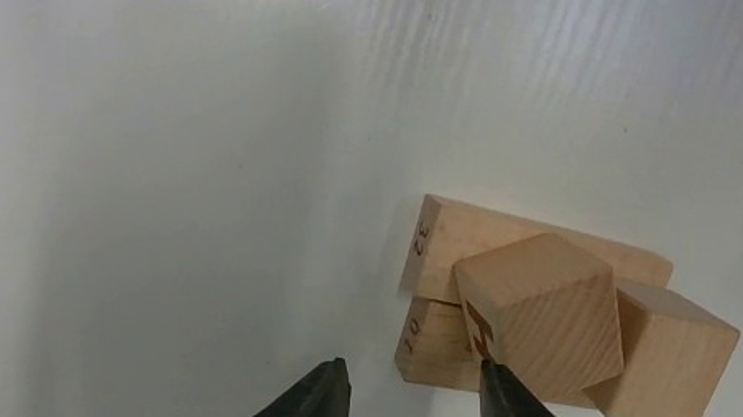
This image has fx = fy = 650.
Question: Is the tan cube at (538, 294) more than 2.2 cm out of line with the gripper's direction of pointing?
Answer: yes

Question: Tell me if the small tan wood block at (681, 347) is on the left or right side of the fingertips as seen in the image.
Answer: right

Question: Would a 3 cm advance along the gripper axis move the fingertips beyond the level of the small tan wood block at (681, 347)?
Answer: yes

